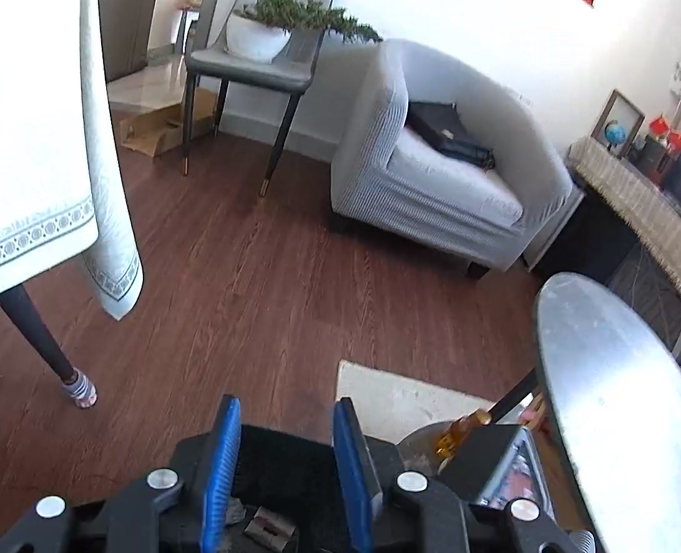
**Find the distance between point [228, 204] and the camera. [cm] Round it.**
The camera is 118 cm from point [228, 204].

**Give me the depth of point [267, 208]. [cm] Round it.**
Looks like 123 cm.

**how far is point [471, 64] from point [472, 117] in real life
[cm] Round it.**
Close to 27 cm.

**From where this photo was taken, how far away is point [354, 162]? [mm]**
Maybe 1055 mm.

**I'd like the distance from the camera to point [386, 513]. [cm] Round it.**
Estimated at 7 cm.

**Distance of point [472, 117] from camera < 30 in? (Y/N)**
N.

